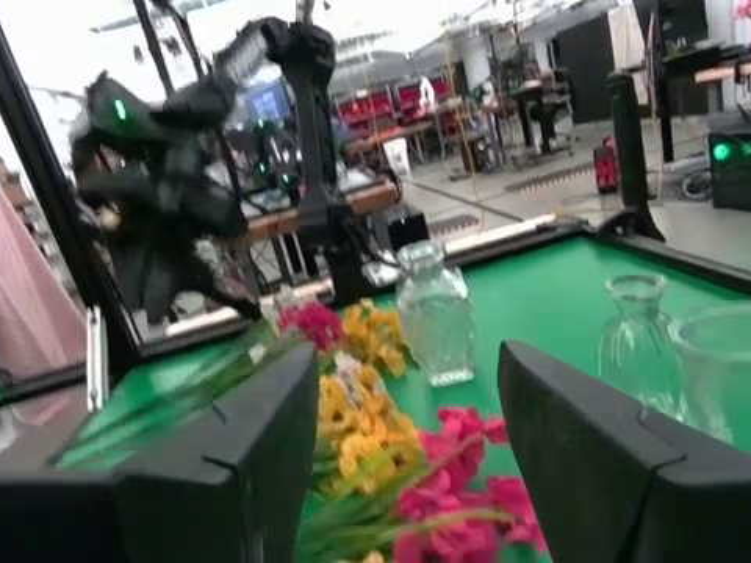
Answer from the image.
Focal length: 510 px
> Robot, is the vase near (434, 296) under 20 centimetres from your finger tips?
no
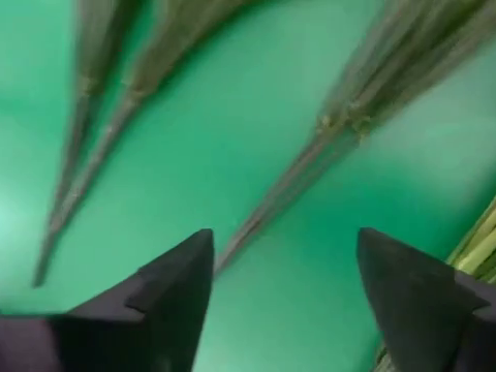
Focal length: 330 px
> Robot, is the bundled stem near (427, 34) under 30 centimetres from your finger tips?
yes
